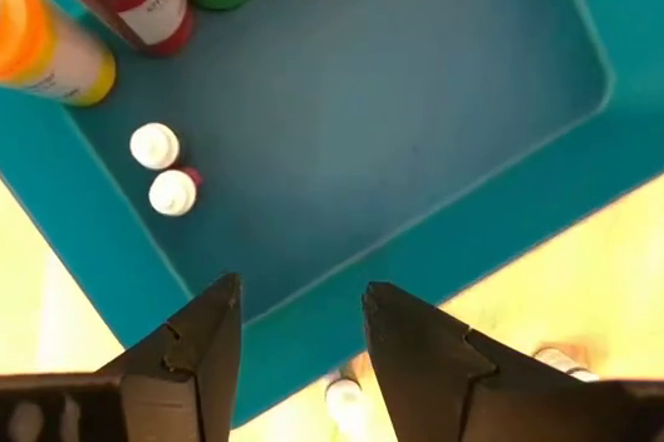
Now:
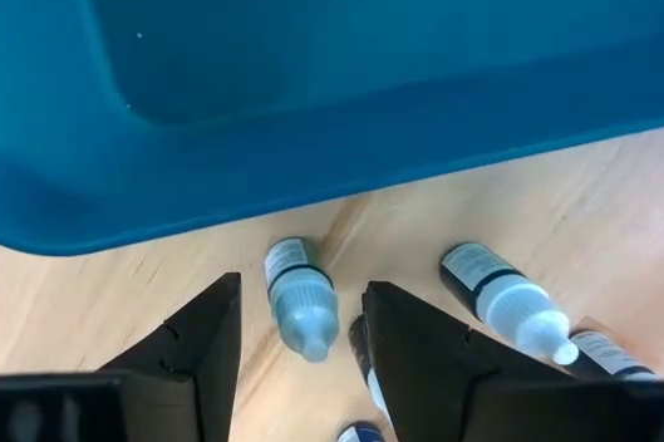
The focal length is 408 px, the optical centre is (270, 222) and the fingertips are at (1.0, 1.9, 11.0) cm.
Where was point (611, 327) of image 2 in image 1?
[566, 342]
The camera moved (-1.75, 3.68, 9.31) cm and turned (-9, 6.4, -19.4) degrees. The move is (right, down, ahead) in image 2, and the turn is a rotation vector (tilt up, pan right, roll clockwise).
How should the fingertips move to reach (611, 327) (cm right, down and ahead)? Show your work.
In image 1: (566, 342)
Lens distortion: small
Without the rotation = (566, 342) rotated by (9, -6.4, 19.4) degrees = (451, 344)
Parallax in x = 451 - 611 = -160 px
Pixels from centre = 451 - 270 = 181 px
Depth = (focal length · move right - pixels from centre · move ahead) / parallax = (408 · (-1.75) - 181 · 9.31) / (-160) = (-714 - 1685.11) / (-160) = -2399.11 / (-160) = 15.0 cm
Right of the camera ≈ 12.7 cm
Down from the camera ≈ 3.9 cm
From the fingertips = (right, down, depth) - fingertips = (12.7, 3.9, 15.0) - (1.0, 1.9, 11.0) = (11.7, 2.0, 4.0) cm
Would closing now pinch that exact spot? no
